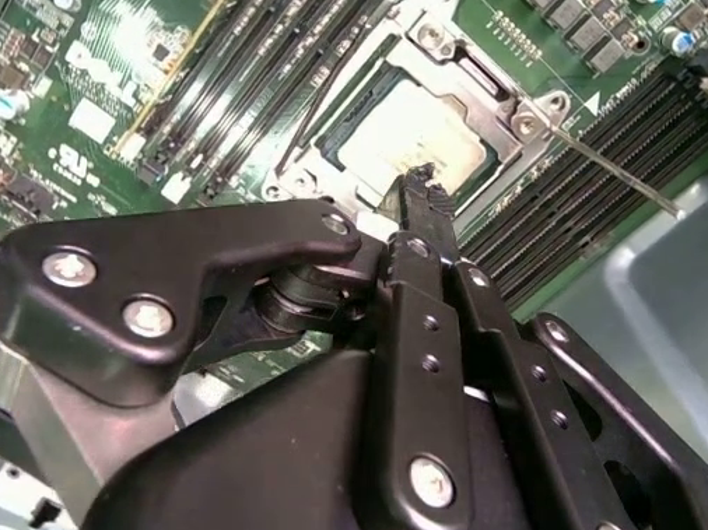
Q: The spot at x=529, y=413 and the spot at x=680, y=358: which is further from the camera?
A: The spot at x=680, y=358, it's more distant.
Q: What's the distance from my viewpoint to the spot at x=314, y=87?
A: That's 19.1 centimeters.
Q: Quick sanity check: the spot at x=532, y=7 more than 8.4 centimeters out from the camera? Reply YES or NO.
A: YES
